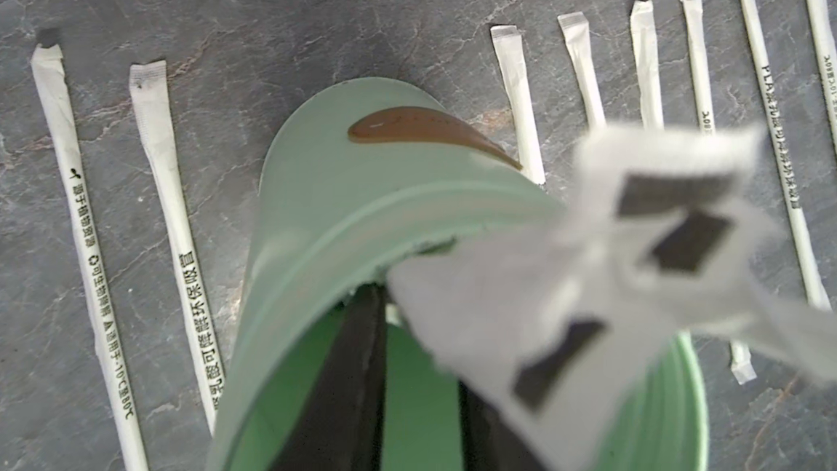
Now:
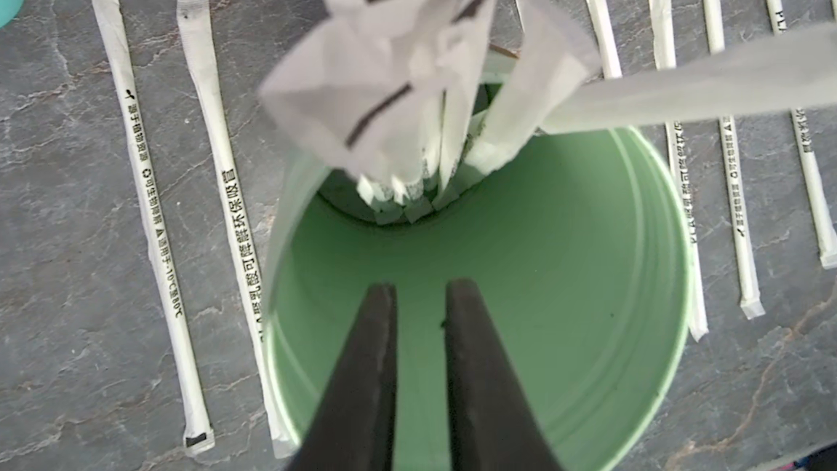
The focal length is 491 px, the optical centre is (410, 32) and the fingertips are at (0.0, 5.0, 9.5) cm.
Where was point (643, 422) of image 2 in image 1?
out of view
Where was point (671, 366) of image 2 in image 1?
out of view
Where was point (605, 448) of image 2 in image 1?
out of view
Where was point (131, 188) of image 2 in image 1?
[76, 275]
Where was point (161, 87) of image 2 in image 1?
[112, 163]
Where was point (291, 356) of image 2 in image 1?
out of view
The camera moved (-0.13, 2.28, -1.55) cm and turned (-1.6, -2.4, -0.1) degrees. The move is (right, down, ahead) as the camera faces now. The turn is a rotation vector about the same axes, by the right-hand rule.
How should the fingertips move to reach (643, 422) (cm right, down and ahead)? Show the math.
In image 1: out of view, so can't triangulate
Depth ≈ 10.2 cm
Right of the camera ≈ 4.8 cm
Down from the camera ≈ 7.6 cm
From the fingertips = (right, down, depth) − fingertips = (4.8, 7.6, 10.2) − (0.0, 5.0, 9.5) = (4.8, 2.6, 0.7) cm
Would the fingertips close on that exact spot? no
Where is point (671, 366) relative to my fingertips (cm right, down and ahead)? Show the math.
In image 1: out of view, so can't triangulate
Depth ≈ 10.2 cm
Right of the camera ≈ 5.4 cm
Down from the camera ≈ 6.5 cm
From the fingertips = (right, down, depth) − fingertips = (5.4, 6.5, 10.2) − (0.0, 5.0, 9.5) = (5.4, 1.5, 0.7) cm
Would the fingertips close on that exact spot? no
